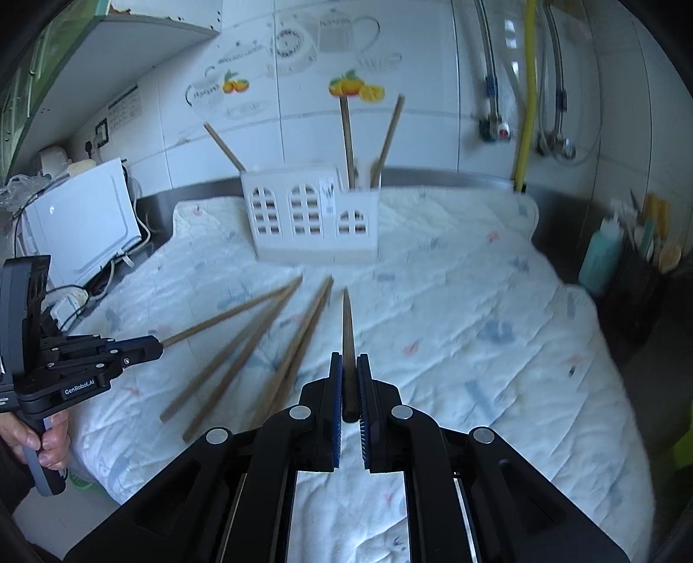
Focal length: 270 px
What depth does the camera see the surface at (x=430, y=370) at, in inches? 8.7
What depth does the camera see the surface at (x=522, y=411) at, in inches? 6.7
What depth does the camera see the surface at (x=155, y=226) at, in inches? 23.8
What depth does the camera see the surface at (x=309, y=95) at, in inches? 15.2
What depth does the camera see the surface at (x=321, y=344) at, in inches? 10.1
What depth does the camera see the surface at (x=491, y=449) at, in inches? 2.1
